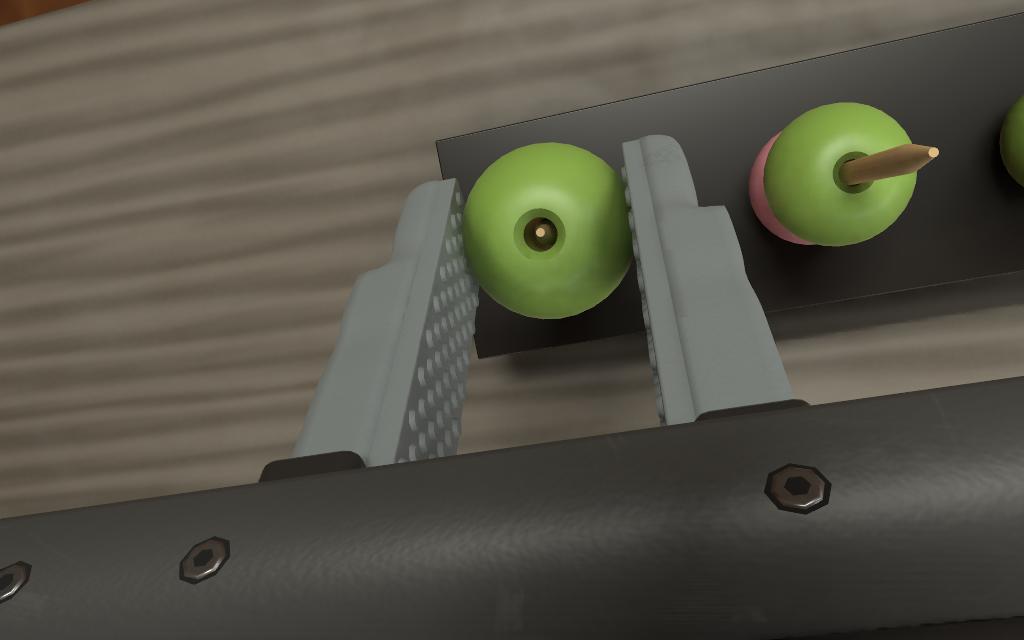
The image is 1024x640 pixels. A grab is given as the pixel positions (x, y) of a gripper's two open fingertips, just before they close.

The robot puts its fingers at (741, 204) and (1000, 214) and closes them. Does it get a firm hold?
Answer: Yes

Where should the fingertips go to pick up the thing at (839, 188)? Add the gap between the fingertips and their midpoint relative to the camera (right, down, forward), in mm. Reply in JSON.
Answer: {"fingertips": [[797, 279], [952, 41]], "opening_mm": 51, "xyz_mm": [69, -30, 147]}

